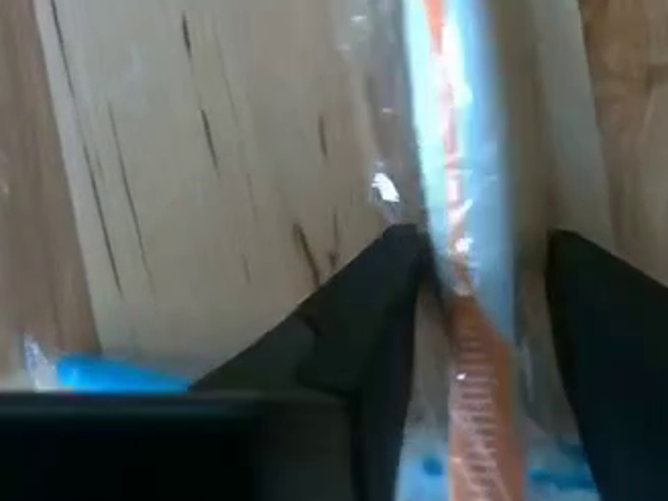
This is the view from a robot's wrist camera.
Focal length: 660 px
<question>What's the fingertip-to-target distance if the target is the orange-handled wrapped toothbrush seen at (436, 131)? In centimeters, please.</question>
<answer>The orange-handled wrapped toothbrush seen at (436, 131) is 2.8 centimeters away.</answer>
